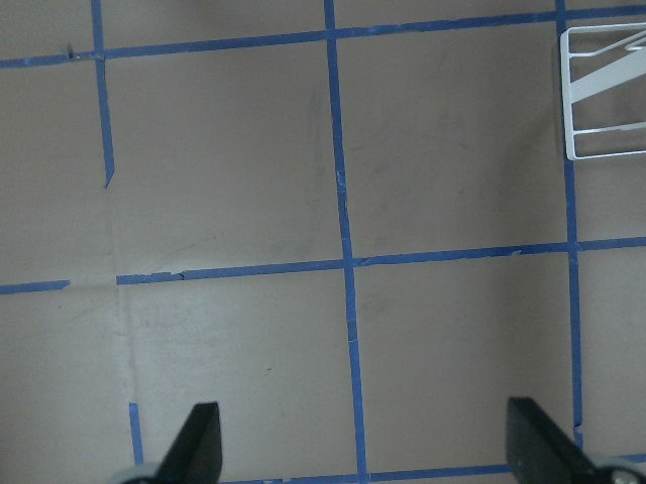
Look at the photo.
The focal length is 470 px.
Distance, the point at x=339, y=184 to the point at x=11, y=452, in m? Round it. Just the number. 0.47
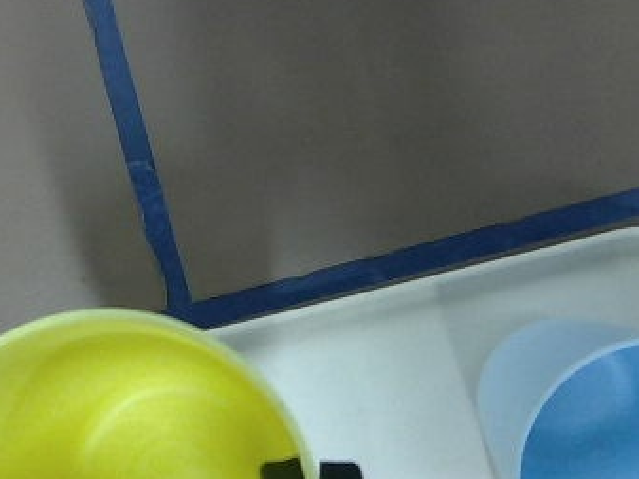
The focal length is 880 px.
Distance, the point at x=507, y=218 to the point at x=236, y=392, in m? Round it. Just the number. 0.14
